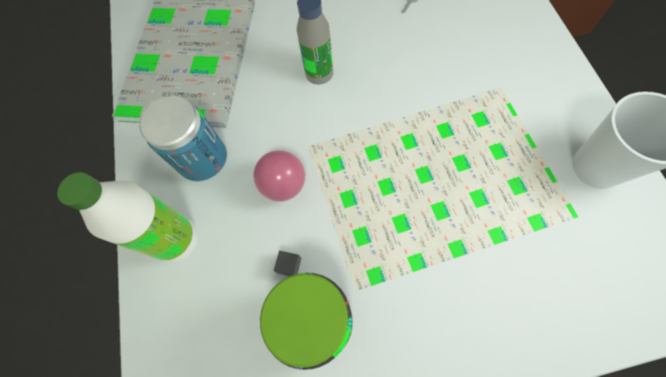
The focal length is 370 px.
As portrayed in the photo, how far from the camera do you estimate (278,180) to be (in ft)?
1.44

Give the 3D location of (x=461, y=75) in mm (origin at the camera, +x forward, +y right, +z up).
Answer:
(550, 193, 169)

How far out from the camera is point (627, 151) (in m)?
0.39

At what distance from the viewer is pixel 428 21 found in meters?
0.59

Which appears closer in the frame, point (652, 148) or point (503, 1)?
point (652, 148)

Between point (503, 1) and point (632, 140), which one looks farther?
point (503, 1)

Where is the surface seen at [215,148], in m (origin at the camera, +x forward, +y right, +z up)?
(0.477, -0.153, 0.053)

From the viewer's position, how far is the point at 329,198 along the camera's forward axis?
0.49m

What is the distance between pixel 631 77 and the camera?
1.42 m

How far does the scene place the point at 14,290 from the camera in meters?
1.26

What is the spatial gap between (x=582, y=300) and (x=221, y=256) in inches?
17.23

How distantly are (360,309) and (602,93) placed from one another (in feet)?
1.51

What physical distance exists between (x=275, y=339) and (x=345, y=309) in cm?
6.6

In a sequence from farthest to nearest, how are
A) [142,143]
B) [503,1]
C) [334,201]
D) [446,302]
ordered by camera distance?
[503,1], [142,143], [334,201], [446,302]

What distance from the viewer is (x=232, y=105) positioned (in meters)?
0.56

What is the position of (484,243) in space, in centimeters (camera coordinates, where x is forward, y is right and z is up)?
(45.6, 18.8, -6.9)

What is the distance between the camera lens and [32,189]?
140.0cm

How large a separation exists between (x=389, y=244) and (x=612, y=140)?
0.27 meters

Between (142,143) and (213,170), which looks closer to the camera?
(213,170)

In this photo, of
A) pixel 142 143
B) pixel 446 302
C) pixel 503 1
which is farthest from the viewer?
pixel 503 1

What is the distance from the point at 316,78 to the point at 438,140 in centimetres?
20.0

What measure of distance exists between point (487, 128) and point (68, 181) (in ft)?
1.62

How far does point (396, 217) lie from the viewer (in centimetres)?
47.5
